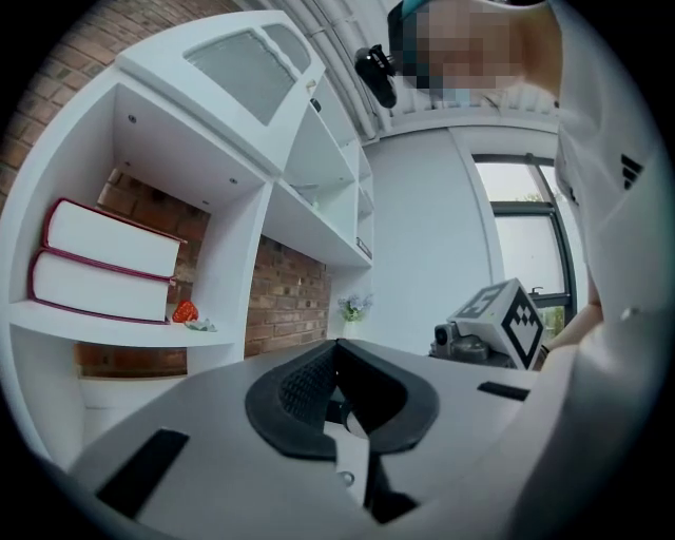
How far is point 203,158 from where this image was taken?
0.165 meters

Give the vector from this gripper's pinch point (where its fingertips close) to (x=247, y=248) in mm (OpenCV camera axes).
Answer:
(-130, -76, 98)

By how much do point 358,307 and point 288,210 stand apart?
0.553 m

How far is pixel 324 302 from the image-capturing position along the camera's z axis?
3.199ft

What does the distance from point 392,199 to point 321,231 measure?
3.301 ft

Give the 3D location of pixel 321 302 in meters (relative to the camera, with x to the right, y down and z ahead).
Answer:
(-0.079, 0.229, 0.941)

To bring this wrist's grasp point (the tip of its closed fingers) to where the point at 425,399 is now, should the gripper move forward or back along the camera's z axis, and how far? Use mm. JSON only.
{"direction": "back", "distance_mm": 70}

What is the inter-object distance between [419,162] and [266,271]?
1.493m

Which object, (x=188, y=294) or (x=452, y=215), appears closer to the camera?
(x=188, y=294)

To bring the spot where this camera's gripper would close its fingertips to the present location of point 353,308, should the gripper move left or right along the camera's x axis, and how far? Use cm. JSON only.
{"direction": "right", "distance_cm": 8.5}

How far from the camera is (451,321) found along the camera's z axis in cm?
14.5

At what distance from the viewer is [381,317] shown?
102.8 cm

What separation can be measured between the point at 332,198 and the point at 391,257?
64.0 centimetres

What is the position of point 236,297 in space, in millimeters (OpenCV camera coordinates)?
(-131, 46, 193)

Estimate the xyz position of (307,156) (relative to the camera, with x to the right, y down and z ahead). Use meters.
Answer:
(-0.101, -0.409, 0.532)

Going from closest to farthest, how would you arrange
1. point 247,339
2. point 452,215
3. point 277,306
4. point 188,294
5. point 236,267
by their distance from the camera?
point 236,267
point 188,294
point 247,339
point 277,306
point 452,215

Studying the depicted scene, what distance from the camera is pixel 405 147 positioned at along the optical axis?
127.1 centimetres

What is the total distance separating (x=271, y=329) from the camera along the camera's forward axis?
59.9 centimetres

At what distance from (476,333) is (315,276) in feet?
2.694

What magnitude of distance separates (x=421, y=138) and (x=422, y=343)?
5.931 ft

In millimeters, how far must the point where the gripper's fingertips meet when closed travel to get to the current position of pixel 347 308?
659

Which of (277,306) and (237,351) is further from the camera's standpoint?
(277,306)

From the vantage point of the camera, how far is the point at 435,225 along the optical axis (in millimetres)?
1012

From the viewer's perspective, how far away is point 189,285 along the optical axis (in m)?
0.343

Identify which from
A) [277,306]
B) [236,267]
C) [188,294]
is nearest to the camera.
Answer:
[236,267]

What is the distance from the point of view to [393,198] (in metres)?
1.199

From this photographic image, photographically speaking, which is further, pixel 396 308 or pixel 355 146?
pixel 396 308
